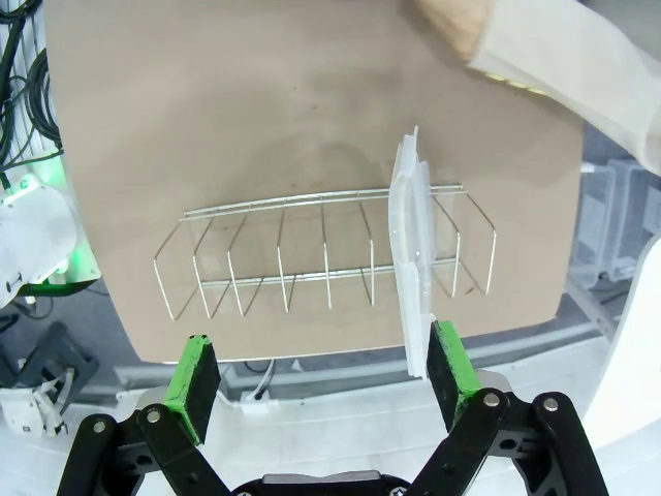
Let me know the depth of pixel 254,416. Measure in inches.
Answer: 62.5
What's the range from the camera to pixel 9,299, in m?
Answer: 0.386
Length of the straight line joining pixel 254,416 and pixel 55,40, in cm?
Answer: 162.5
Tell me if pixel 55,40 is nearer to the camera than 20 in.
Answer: yes
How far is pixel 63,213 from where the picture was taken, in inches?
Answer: 19.7
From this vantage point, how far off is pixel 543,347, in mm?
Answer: 1663
